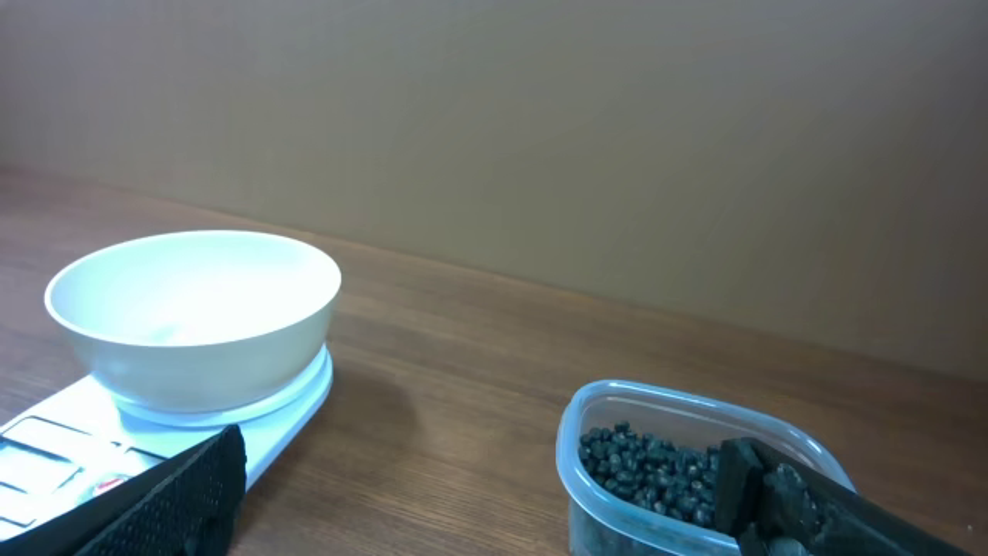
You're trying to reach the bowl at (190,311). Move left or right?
Left.
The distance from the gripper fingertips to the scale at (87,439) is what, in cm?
About 31.8 cm.
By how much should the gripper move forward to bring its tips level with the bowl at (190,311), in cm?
About 26.6 cm.
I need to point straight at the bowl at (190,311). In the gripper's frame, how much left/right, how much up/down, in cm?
Left: 23.3 cm, down: 11.3 cm.
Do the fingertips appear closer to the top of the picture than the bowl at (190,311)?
No.
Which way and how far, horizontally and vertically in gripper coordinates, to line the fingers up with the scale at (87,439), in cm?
Left: 24.0 cm, down: 13.9 cm.
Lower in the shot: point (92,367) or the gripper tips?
The gripper tips.
